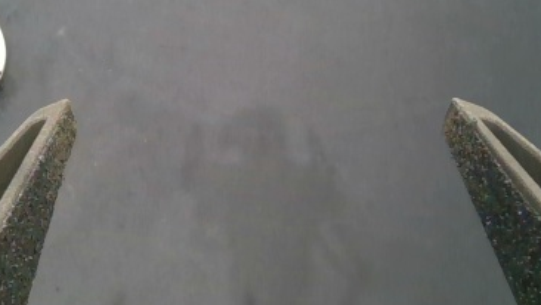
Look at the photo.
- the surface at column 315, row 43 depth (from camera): 19.9 inches
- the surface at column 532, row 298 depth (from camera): 3.8 inches
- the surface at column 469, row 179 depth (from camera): 4.8 inches
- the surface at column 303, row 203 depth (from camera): 17.4 inches
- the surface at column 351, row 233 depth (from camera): 17.4 inches
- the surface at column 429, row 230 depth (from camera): 18.1 inches
